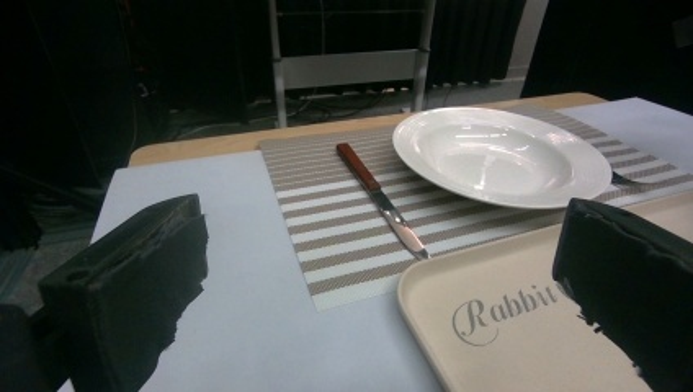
### Is the separation between the spot at [432, 294] and the camera under 42 centimeters?
Yes

### Is the separation between the spot at [447, 72] and the camera under 120 centimeters?
No

### Is the separation between the spot at [61, 257] and the camera under 200 centimeters?
Yes

### Is the separation between the spot at [546, 41] and the camera under 60 centimeters?
No

### Is the separation between the spot at [559, 345] and the camera under 50 centimeters?
Yes

### Is the separation between the spot at [435, 307] and the camera under 17 centimeters?
No

